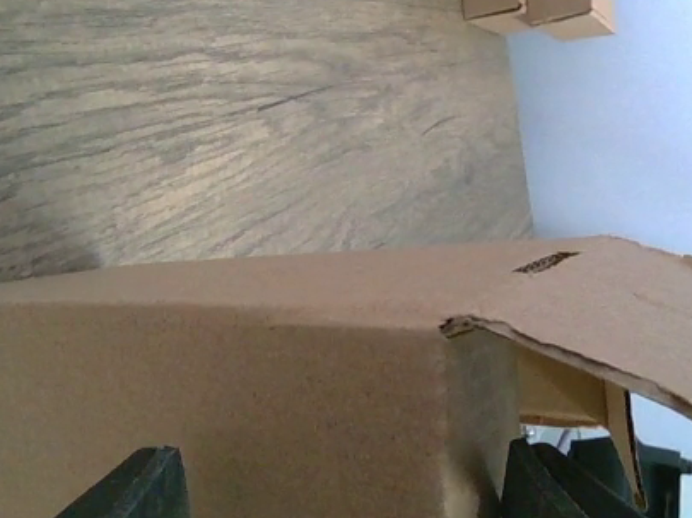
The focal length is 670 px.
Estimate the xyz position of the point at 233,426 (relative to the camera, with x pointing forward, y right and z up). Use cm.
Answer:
(9.8, -1.6, -2.4)

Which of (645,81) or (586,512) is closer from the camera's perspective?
(586,512)

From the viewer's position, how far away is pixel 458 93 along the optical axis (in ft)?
1.84

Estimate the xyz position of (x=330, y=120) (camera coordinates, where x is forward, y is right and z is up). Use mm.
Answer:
(393, -9, 82)

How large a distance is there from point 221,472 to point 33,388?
5.1cm

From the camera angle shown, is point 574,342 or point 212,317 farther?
point 212,317

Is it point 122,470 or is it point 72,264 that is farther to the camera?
point 72,264

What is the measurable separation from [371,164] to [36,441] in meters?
0.33

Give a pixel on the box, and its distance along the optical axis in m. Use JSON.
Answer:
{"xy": [181, 406], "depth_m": 0.104}

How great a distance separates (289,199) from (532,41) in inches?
18.21

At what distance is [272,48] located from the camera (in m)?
0.35

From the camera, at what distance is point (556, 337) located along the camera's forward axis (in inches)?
3.15

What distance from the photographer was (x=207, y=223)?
30.3 centimetres

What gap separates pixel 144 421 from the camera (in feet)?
0.36

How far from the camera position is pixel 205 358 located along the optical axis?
0.331ft

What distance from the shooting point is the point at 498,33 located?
2.090 feet

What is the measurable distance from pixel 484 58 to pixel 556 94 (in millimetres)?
136

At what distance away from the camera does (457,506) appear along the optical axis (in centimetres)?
8.2
